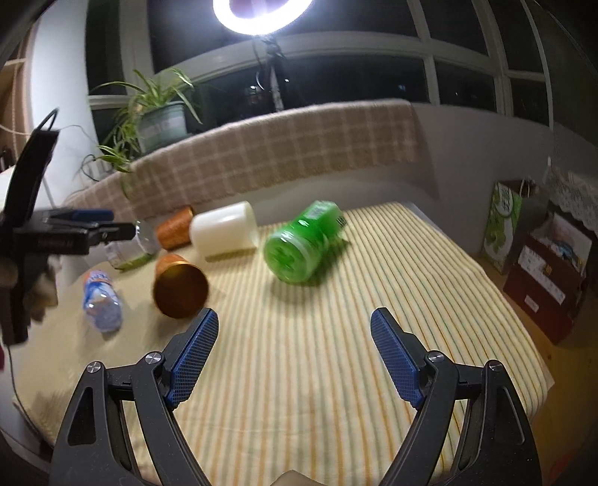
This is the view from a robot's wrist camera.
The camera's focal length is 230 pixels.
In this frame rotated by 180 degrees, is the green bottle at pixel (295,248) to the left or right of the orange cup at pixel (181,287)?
left
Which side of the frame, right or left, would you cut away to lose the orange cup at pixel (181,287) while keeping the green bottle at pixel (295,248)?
left
